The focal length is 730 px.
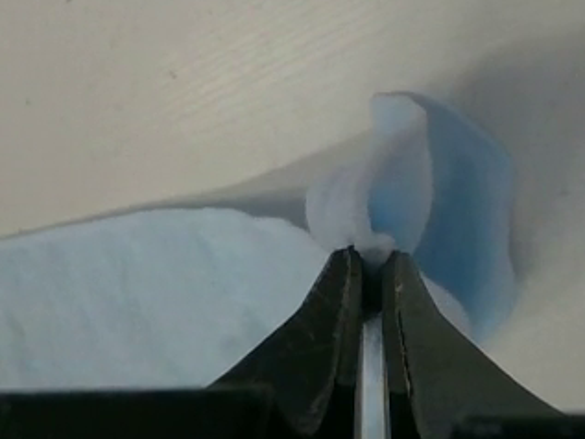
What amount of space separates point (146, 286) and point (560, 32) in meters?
0.284

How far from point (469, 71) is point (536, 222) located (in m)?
0.078

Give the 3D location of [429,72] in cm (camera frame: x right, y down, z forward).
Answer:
(6.3, -6.8, 33.0)

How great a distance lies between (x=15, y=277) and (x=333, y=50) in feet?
0.930

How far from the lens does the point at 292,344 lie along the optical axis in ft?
0.312

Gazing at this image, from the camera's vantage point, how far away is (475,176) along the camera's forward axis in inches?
12.83

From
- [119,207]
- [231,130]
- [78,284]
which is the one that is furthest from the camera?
[78,284]

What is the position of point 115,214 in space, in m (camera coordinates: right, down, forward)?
(-0.104, -0.003, 0.448)

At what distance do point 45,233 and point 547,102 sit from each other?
322 millimetres

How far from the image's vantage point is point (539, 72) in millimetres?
307

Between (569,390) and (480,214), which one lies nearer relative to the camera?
(480,214)

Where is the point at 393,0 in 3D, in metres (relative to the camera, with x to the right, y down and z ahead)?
(0.047, -0.100, 0.325)

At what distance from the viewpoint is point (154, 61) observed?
39.6 cm

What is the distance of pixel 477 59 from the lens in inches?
12.49

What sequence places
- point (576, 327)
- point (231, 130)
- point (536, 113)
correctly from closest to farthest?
point (536, 113) → point (576, 327) → point (231, 130)

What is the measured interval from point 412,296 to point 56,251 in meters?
0.404

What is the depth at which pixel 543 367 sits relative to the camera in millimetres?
358

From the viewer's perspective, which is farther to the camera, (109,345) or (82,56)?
(109,345)

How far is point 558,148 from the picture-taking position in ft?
1.033

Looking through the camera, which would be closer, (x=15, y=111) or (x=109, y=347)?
(x=15, y=111)

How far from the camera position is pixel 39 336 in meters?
0.517

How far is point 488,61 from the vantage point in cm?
31.5

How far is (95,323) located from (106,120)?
14.0 cm
